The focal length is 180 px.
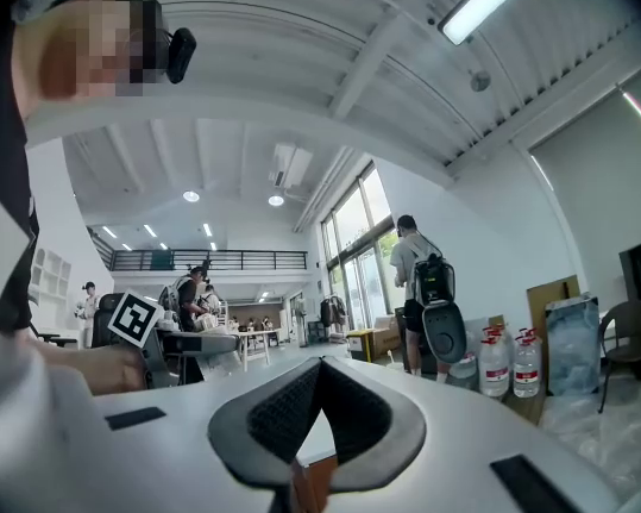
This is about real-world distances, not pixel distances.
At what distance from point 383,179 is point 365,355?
11.366 ft

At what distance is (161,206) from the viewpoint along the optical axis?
5778mm

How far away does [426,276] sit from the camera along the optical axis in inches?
53.41

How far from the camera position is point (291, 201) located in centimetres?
715.1

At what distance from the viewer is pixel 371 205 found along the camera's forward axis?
454.7 cm

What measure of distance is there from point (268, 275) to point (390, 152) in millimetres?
5934

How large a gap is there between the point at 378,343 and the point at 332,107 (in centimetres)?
334.0

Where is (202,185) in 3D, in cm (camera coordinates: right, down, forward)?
(-468.2, -291.0, 623.6)

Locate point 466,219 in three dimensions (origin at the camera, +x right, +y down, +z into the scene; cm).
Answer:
(198.2, -53.0, 203.3)

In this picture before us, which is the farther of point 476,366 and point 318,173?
point 318,173

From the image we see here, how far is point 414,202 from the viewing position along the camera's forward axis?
9.445ft

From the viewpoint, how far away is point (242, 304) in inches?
250.76

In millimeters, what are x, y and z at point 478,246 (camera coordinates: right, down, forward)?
(2037, -153, 1877)

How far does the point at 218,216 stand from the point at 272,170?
3.151 metres

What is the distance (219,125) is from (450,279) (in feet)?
20.982

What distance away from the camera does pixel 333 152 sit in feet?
16.768

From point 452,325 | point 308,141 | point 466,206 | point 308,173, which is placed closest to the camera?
point 452,325

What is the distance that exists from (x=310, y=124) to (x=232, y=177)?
6.095 metres

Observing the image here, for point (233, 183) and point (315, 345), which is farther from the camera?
point (233, 183)

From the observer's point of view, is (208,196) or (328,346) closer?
(328,346)

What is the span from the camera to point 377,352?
278.2cm

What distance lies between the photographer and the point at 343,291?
220.94 inches

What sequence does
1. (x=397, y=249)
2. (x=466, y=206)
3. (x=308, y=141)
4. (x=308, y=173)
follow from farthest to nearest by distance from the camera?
(x=308, y=173) > (x=308, y=141) > (x=466, y=206) > (x=397, y=249)
